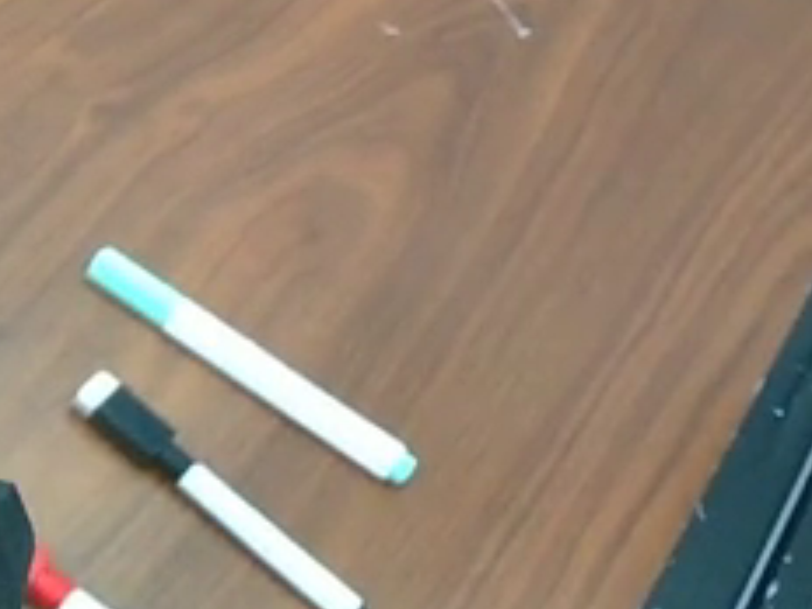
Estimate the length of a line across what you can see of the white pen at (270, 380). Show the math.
Physical span ~ 12.3 cm
Edge pixels: (93, 259), (408, 474)
Span in pixels = sqrt((408 - 93)**2 + (474 - 259)**2) = 381 px
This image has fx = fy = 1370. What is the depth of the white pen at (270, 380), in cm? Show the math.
Depth = focal length * physical span / span in pixels = 1370 * 12.3 / 381 = 44.2 cm
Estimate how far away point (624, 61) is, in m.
0.610
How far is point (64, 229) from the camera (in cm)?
44.4
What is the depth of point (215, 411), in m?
0.436
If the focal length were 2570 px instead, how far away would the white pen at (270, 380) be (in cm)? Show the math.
Depth = focal length * physical span / span in pixels = 2570 * 12.3 / 381 = 83.0 cm
